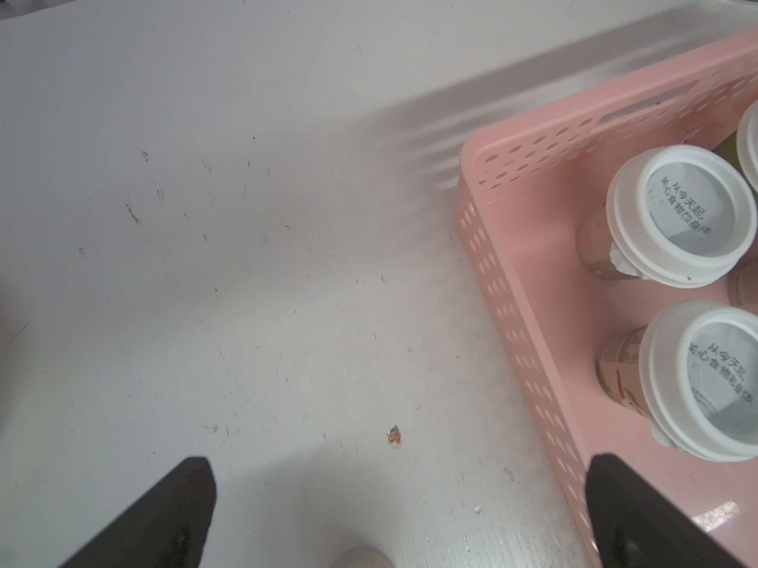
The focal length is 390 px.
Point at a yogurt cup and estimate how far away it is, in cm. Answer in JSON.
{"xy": [702, 370], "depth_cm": 19.1}
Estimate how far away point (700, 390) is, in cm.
18.9
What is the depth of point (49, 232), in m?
0.275
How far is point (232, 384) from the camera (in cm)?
25.5
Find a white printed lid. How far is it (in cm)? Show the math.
Location: (682, 220)
Opposite edges: (630, 262), (731, 166)
Size in the image = sqrt((731 - 630)^2 + (262 - 166)^2) = 139 px
Actual size ≈ 7.4 cm
Distance from the camera = focal length * actual size / size in the image = 390 * 7.4 / 139 = 20.8 cm
